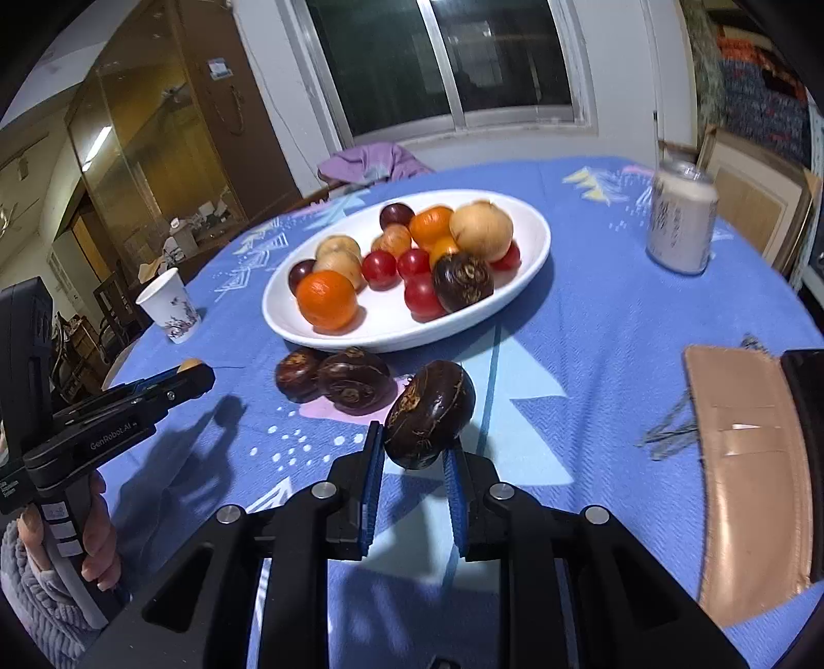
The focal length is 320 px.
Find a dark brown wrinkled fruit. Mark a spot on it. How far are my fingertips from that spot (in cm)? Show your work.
Where the fingertips would meet: at (416, 438), depth ~ 12.9 cm
Dark brown wrinkled fruit: at (436, 405), depth ~ 10.5 cm
Forward = object depth - fingertip depth = 10.5 - 12.9 = -2.4 cm
Right of the fingertips ~ 0.6 cm
Down from the fingertips ~ -1.8 cm
Straight-line distance = sqrt(forward**2 + right**2 + down**2) = sqrt((-2.4)**2 + 0.6**2 + (-1.8)**2) = 3.1 cm
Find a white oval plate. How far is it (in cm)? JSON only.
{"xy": [393, 319], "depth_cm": 23.4}
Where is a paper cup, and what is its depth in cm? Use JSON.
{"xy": [164, 298], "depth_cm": 29.6}
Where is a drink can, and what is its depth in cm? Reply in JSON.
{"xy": [668, 238], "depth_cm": 18.8}
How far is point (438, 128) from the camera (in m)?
1.154
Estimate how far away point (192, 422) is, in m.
0.222
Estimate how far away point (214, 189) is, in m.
1.167
